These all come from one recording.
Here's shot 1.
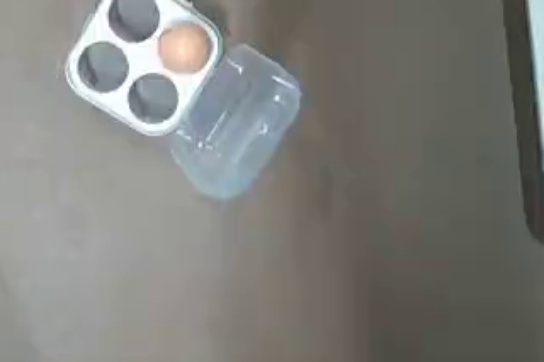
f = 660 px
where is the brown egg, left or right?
Left.

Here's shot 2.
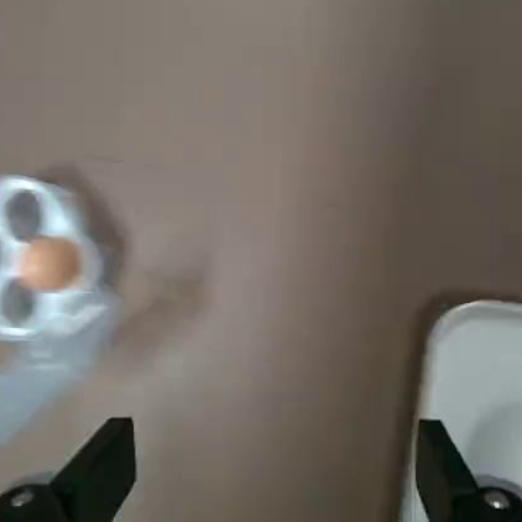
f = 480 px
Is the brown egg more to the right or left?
Left.

